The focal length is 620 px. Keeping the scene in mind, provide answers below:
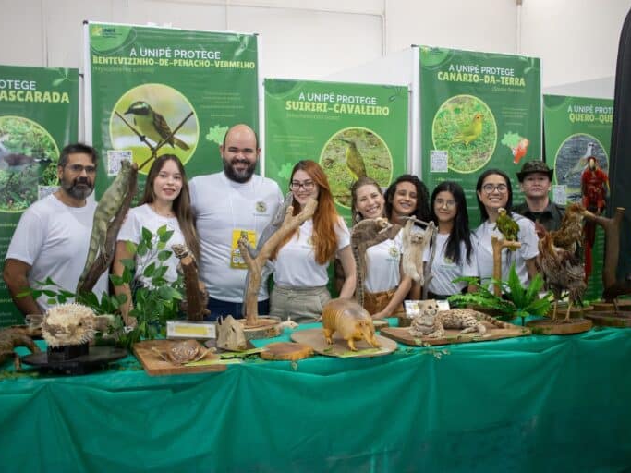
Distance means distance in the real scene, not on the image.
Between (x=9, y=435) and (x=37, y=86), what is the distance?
97.2 inches

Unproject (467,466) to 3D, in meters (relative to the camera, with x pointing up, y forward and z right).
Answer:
(-0.89, 2.39, 0.58)

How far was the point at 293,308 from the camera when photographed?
327 cm

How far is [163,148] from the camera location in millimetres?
3861

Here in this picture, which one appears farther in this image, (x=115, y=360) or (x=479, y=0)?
(x=479, y=0)

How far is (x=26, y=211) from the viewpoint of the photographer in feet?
11.2

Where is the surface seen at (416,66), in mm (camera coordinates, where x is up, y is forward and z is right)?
(1175, 4287, 694)

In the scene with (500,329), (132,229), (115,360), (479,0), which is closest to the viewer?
(115,360)

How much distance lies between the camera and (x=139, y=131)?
3801mm

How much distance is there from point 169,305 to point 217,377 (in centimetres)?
50

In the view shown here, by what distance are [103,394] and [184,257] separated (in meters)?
0.60

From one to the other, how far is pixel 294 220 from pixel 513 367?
1.09 m

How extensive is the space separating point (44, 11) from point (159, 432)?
6381 millimetres

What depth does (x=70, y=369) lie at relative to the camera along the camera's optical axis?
200 centimetres

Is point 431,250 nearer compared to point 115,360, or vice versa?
point 115,360

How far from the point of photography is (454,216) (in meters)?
3.69

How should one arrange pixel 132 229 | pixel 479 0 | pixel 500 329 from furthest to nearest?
pixel 479 0 > pixel 132 229 > pixel 500 329

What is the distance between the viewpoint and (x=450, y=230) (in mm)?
3706

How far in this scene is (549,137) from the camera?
4817 mm

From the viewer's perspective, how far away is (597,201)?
15.3 ft

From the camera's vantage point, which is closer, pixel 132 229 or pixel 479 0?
pixel 132 229

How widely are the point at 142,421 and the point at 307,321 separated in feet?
4.37

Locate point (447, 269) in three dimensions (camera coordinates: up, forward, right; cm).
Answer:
(-19, 362, 77)
